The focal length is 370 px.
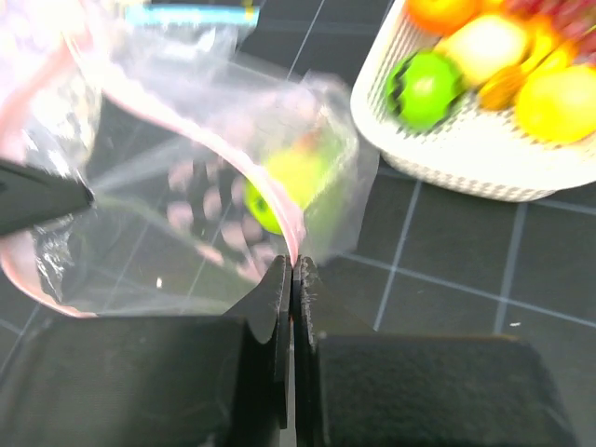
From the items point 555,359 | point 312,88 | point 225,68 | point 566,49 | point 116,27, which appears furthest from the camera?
point 116,27

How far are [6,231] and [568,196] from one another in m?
0.45

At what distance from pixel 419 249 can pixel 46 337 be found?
1.222 ft

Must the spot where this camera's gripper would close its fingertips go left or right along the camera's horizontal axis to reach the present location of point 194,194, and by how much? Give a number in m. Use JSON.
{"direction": "left", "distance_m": 0.123}

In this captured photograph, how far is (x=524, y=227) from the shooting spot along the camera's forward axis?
0.36 m

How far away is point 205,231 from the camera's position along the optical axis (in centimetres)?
42.0

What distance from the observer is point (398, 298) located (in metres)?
0.36

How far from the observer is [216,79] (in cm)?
52.3

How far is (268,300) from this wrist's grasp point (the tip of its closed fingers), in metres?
0.05

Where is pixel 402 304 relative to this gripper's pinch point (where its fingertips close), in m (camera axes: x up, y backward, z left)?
(-0.063, -0.210, -0.105)

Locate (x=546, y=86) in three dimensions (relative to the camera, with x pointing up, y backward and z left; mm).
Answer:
(128, -336, -230)

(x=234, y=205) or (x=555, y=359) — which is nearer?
(x=555, y=359)

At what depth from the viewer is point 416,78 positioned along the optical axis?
0.36 m

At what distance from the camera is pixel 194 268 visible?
40.7cm

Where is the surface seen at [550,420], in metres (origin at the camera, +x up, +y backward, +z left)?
(-0.016, -0.029, -0.020)

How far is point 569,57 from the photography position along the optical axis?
13.98 inches

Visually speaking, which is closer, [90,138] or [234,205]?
[234,205]

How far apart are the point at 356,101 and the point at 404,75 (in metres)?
0.06

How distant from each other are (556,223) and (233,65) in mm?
457

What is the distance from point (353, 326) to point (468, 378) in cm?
5.1

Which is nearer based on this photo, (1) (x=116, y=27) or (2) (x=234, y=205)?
(2) (x=234, y=205)

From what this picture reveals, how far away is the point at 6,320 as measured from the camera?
1.575 ft

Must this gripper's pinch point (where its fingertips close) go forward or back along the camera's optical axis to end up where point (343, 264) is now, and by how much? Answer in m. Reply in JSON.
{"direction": "forward", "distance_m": 0.242}

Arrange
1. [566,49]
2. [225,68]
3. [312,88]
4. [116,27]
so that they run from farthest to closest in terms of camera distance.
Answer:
[116,27]
[225,68]
[312,88]
[566,49]

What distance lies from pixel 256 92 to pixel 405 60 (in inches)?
8.54

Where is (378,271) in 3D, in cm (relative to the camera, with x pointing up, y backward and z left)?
(-5.0, -37.8, -8.2)

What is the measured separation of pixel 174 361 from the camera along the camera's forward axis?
0.109ft
